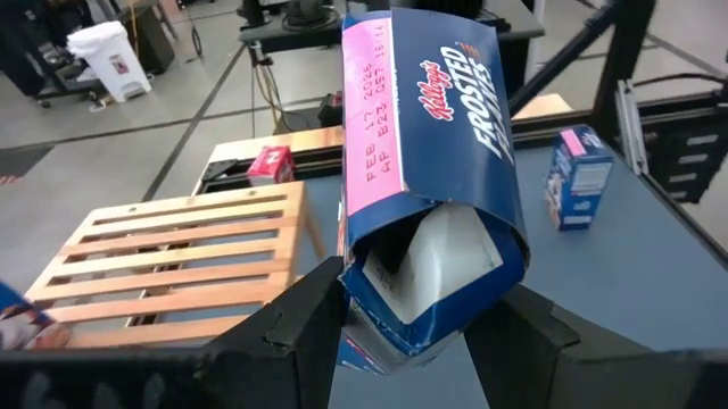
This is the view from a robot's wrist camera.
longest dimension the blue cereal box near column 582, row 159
around 14 cm
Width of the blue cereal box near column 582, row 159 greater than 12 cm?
nope
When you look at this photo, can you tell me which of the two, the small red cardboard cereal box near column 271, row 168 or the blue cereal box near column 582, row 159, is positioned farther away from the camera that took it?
the small red cardboard cereal box
